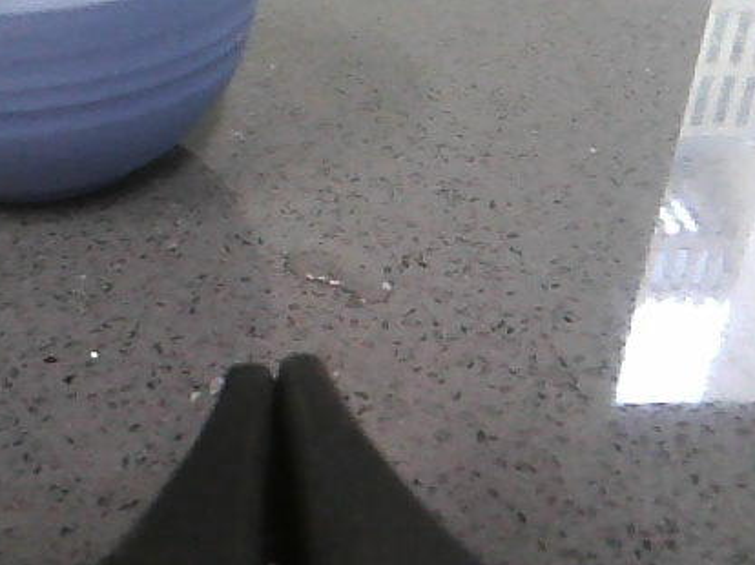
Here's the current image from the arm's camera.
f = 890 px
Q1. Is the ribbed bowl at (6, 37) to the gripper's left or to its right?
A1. Left, that's it.

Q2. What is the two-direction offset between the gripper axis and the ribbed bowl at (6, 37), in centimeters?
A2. The gripper should go 5.9 centimeters left and 3.3 centimeters up.

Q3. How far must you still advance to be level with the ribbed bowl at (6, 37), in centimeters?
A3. 9.4 centimeters more.

